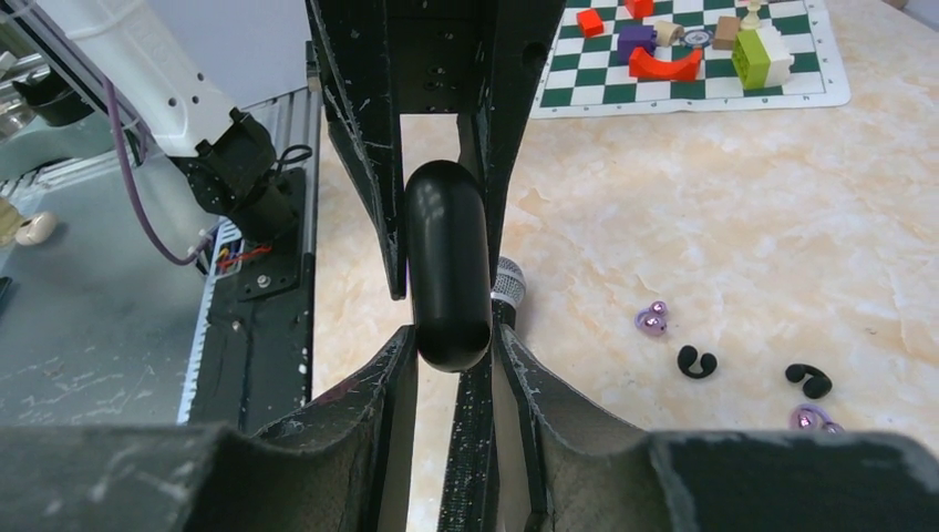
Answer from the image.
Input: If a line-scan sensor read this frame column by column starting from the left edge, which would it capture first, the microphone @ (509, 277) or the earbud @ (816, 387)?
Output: the microphone
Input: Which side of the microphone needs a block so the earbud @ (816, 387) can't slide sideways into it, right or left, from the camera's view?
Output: right
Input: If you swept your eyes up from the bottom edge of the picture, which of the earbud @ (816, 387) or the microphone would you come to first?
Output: the earbud
